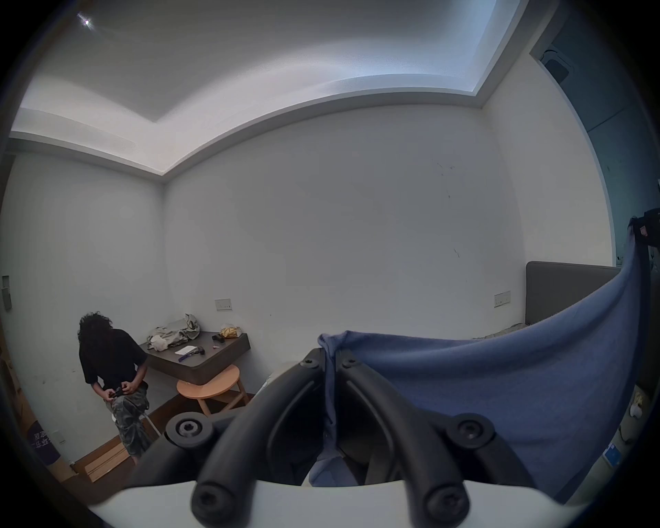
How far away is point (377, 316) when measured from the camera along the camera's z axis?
1.247 meters

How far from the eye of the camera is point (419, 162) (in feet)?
3.763

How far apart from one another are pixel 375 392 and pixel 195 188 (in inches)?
80.50

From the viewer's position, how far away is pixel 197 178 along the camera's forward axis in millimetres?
1459

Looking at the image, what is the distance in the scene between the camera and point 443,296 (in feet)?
3.825

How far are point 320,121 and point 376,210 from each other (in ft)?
2.780

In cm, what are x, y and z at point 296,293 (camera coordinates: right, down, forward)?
(-23.5, 19.6, 133.3)

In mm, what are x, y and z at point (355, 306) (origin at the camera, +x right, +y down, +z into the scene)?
(170, 279, 1268)

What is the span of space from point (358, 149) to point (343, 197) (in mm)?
379

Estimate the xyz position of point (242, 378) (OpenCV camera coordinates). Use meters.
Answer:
(-0.809, 1.049, 1.478)

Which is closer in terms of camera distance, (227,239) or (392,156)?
(392,156)

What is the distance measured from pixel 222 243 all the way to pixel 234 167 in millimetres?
645

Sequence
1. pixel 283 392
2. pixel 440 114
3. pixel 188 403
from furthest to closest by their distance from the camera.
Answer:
1. pixel 188 403
2. pixel 440 114
3. pixel 283 392

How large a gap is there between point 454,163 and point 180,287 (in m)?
2.582

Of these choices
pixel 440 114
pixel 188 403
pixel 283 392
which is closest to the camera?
pixel 283 392

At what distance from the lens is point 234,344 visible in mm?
1256

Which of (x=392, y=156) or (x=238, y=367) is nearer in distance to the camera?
(x=392, y=156)

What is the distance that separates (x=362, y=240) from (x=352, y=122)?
2.985 ft

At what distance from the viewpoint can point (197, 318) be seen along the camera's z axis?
152.0 centimetres

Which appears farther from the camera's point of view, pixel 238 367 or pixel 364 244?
pixel 238 367

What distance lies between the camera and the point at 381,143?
1183 mm

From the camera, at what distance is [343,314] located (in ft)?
4.215

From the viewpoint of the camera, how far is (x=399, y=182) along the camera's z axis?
1181 mm
